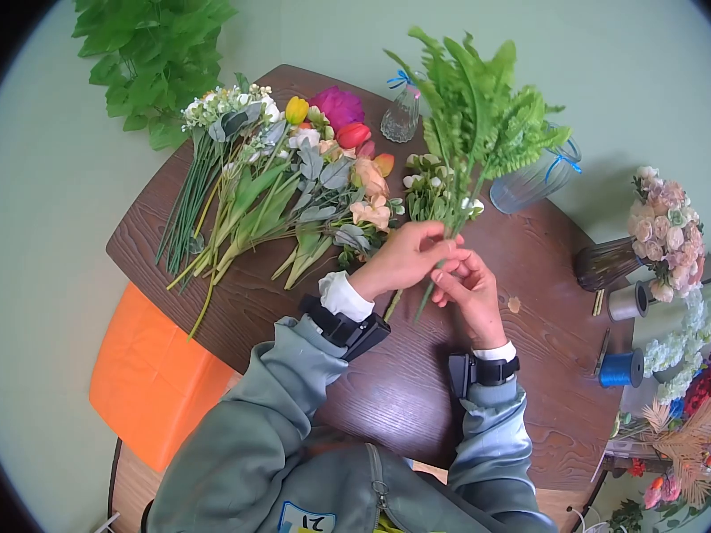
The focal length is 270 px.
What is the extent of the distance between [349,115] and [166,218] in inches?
13.85

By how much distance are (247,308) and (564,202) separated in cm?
68.7

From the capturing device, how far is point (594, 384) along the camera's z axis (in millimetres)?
387

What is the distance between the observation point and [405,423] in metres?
0.338

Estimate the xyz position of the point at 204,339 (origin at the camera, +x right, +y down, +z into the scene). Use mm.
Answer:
(-219, 102, 340)

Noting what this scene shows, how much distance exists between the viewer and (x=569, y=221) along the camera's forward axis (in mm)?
500

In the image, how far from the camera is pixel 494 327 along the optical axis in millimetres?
302

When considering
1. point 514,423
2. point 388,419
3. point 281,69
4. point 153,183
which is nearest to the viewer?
point 514,423

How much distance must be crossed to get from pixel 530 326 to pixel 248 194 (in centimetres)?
52.3

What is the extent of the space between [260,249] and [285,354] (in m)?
0.186

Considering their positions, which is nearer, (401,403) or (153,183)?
(401,403)

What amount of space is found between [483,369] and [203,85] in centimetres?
74.0

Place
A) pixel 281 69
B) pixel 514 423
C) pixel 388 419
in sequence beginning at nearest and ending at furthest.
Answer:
pixel 514 423
pixel 388 419
pixel 281 69

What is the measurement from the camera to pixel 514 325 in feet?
1.321

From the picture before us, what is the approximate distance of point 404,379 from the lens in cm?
35.7

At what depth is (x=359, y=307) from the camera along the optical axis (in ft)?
0.938

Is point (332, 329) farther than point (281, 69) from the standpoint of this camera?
No

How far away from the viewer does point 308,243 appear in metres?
0.385

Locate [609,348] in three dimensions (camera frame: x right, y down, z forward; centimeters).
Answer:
(58.2, 18.7, 40.1)

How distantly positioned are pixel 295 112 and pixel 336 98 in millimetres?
74

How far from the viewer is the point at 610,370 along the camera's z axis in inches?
14.52

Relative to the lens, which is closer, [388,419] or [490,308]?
[490,308]

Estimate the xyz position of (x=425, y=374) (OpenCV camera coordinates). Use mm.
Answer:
(100, 156, 365)
